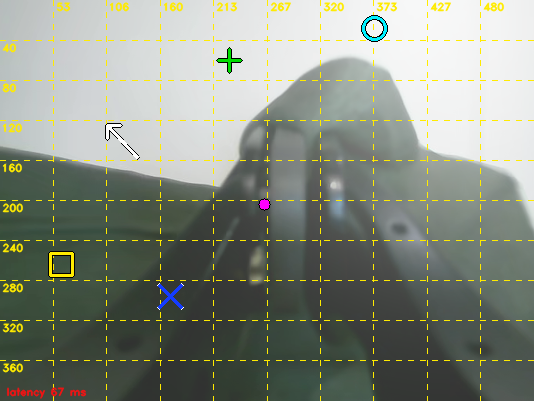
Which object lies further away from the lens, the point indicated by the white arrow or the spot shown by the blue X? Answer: The point indicated by the white arrow lies farther out.
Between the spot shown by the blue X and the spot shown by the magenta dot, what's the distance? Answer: That's roughly 1.4 inches.
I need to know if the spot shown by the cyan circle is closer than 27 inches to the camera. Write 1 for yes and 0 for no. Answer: 1
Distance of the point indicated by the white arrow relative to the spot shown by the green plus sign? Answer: The distance is about 4.0 inches.
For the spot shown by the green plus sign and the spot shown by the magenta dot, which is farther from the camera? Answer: The spot shown by the green plus sign, it's more distant.
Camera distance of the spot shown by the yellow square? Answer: The spot shown by the yellow square sits about 10.8 inches away.
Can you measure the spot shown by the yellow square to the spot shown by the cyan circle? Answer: ~11.1 inches
